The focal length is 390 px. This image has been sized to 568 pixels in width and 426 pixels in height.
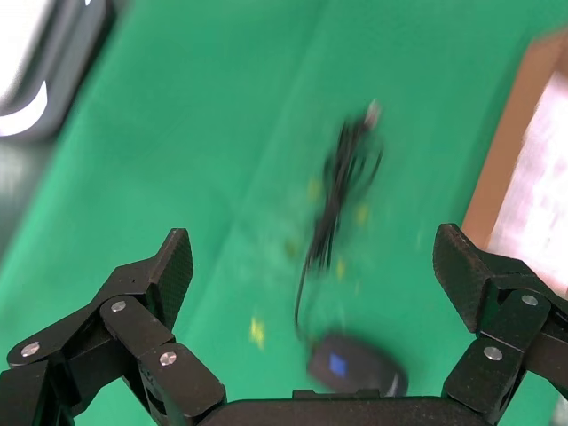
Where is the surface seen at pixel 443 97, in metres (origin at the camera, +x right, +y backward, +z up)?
(0.163, -0.395, 0.119)

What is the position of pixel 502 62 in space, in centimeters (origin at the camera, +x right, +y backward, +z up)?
(23.4, -41.0, 16.1)

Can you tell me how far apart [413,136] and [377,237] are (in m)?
0.108

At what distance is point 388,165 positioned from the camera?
384 millimetres

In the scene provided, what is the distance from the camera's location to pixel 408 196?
1.279 feet

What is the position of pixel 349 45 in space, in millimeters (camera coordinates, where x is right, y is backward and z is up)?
(62, -369, 160)

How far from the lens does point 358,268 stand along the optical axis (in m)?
0.382

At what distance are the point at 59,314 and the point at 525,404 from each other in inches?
19.81

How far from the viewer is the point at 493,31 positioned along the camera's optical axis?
40.6 centimetres

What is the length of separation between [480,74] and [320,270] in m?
0.266

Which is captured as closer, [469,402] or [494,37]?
[469,402]

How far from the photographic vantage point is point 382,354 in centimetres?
38.7

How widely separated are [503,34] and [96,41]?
1.320ft

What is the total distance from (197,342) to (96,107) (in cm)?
22.0

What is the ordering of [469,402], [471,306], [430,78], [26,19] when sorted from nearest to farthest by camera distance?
[469,402] → [471,306] → [26,19] → [430,78]

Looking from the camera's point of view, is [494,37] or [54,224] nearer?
[54,224]

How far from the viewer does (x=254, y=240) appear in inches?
14.08

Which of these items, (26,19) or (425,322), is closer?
(26,19)

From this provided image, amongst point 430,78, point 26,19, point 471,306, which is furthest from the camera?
point 430,78

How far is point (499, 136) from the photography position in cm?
40.7

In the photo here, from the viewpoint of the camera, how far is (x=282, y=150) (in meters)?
0.359

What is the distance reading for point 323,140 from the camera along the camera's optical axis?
0.368 m

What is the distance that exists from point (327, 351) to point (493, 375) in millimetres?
318
